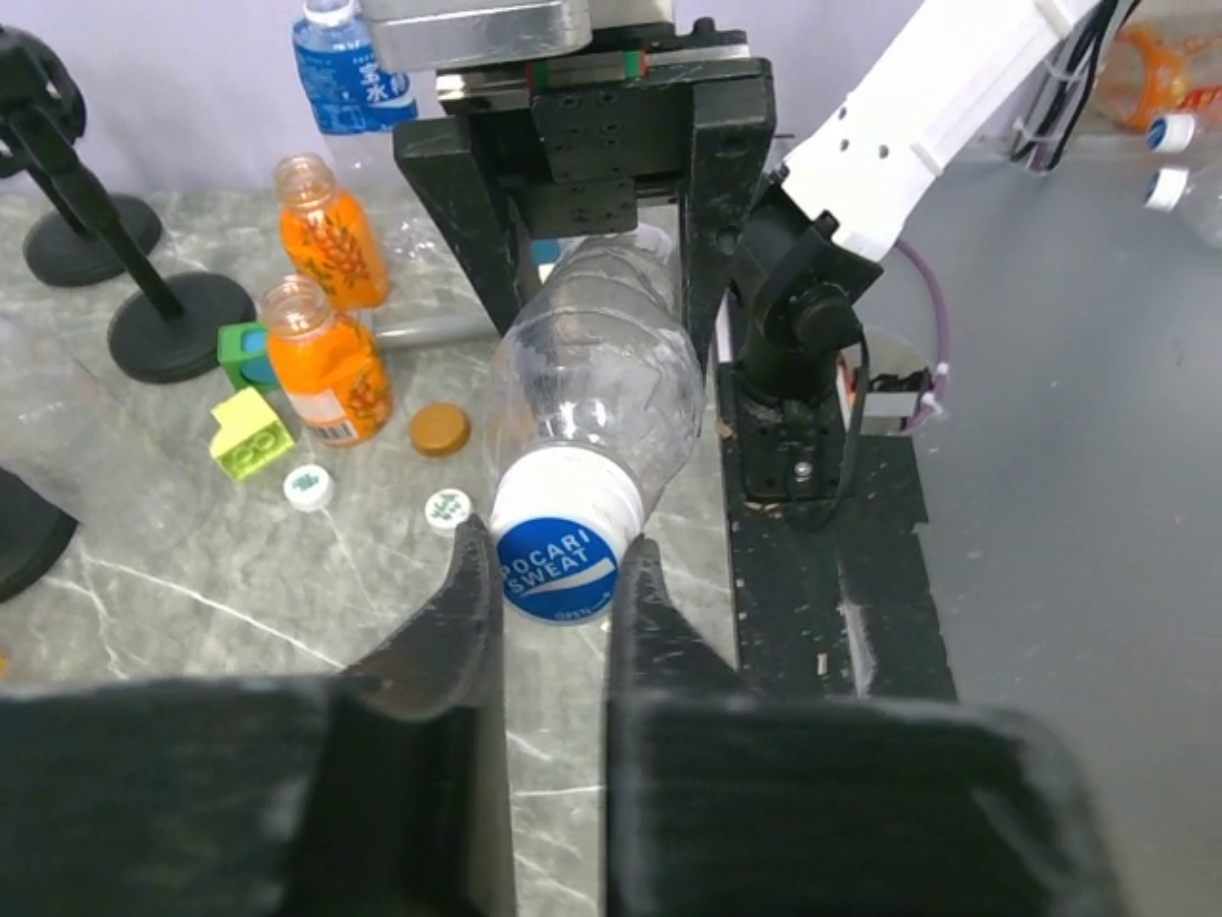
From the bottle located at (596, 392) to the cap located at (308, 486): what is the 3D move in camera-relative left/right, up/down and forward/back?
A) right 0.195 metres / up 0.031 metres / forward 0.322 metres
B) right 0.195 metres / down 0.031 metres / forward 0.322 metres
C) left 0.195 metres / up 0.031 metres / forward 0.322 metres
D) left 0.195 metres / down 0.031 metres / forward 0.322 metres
D)
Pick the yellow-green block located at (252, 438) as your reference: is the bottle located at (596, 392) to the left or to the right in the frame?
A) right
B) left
A)
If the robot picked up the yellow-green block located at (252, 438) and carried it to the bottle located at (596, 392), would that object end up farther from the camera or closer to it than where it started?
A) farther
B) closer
B)
